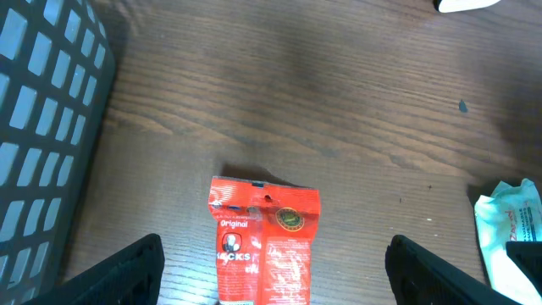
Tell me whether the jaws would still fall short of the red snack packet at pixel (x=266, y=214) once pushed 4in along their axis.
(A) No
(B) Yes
(B) Yes
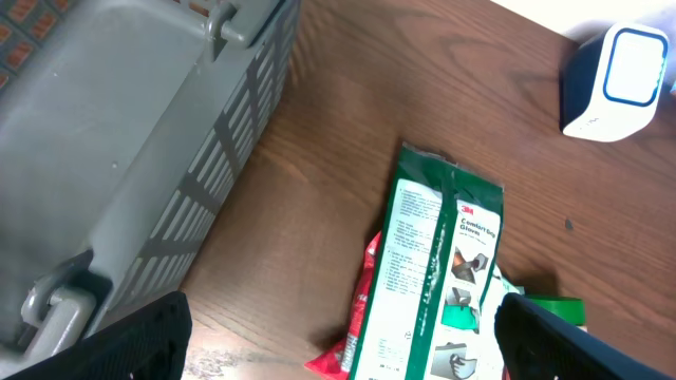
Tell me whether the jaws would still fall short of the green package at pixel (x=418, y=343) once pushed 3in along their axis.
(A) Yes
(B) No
(A) Yes
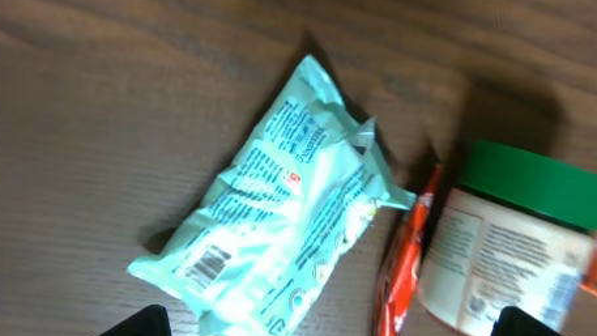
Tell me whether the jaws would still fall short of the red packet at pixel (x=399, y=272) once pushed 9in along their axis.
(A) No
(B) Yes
(A) No
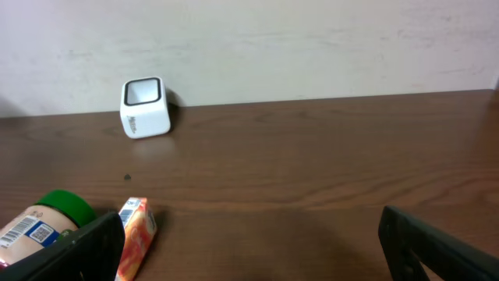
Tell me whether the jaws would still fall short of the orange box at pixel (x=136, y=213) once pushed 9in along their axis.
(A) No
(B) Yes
(A) No
